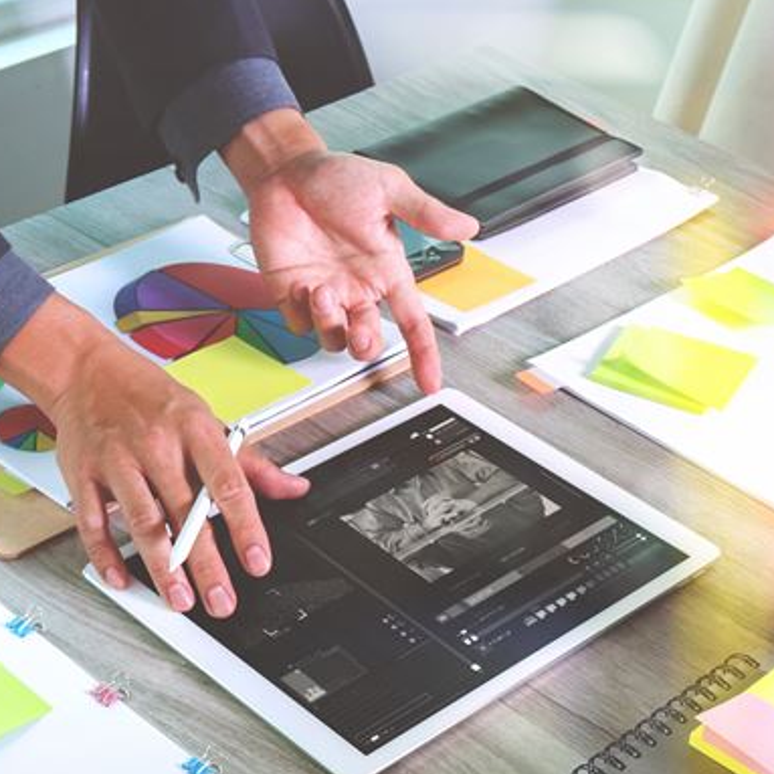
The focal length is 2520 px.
Looking through the camera, the white tablet near (421, 585) is about 1.29 m away.
Looking through the camera, the spot at (245, 352) is about 1.47 m away.
Looking through the camera, the spot at (522, 342) is about 1.51 m away.
Looking through the camera, the spot at (384, 421) is about 1.41 m away.
